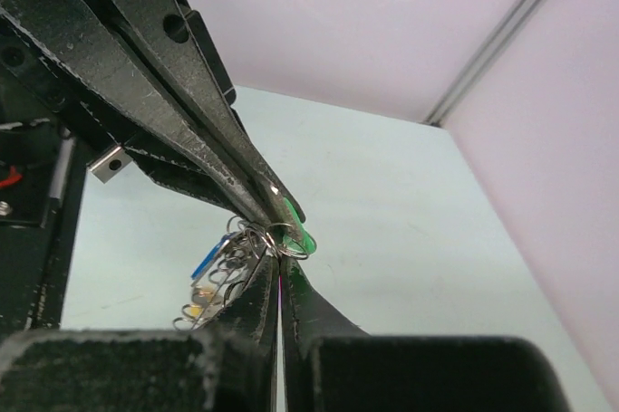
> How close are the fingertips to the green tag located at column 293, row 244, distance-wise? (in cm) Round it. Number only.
1
